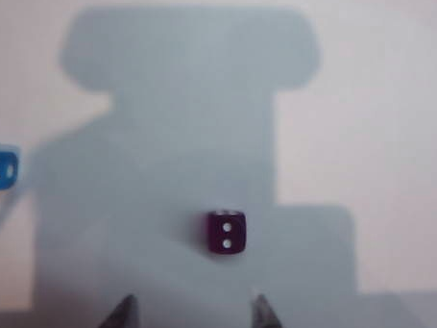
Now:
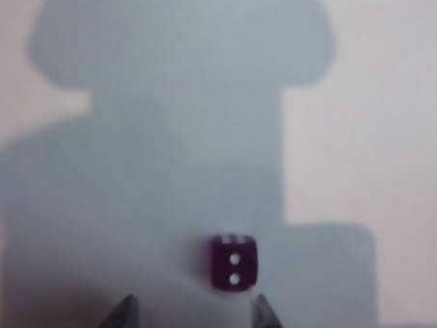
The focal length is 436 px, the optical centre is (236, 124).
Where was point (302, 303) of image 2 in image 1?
[284, 270]
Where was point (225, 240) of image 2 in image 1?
[219, 213]
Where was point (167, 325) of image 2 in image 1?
[170, 288]
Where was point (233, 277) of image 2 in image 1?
[226, 242]
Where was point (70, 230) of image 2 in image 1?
[89, 206]
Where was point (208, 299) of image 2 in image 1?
[205, 266]
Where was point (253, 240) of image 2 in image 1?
[242, 213]
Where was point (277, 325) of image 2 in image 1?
on the gripper
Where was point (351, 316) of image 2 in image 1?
[326, 282]
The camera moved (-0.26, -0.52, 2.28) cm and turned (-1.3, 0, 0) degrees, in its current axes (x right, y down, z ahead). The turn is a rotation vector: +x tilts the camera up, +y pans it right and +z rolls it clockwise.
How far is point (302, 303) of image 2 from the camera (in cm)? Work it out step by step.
In image 1: (284, 270)
Lens distortion: small
Without the rotation = (284, 270) rotated by (1.3, 0, 0) degrees = (284, 259)
Parallax in y = 259 − 303 = -44 px
Pixels from centre = 259 − 124 = 135 px
Depth = (focal length × move down − pixels from centre × move ahead) / parallax = (436 × (-0.52) − 135 × 2.28) / (-44) = (-226.72 − 307.8) / (-44) = -534.52 / (-44) = 12.1 cm
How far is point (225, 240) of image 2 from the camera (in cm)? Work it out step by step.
In image 1: (219, 213)
Lens distortion: small
Without the rotation = (219, 213) rotated by (1.3, 0, 0) degrees = (219, 203)
Parallax in y = 203 − 240 = -37 px
Pixels from centre = 203 − 124 = 79 px
Depth = (focal length × move down − pixels from centre × move ahead) / parallax = (436 × (-0.52) − 79 × 2.28) / (-37) = (-226.72 − 180.12) / (-37) = -406.84 / (-37) = 11.0 cm
